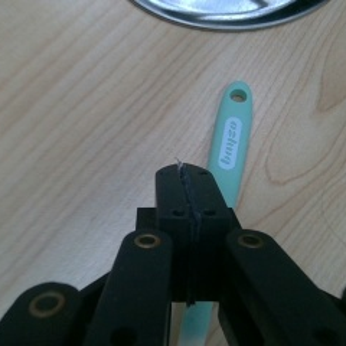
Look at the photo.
Pick the nearer of pixel <293, 307> and pixel <203, 87>. Answer: Pixel <293, 307>.
Pick the nearer of the mint-green plastic handle at <231, 142> and pixel <211, 277>. Answer: Pixel <211, 277>.
I'd like the distance from the camera to pixel <41, 111>. Answer: 14.6 centimeters.
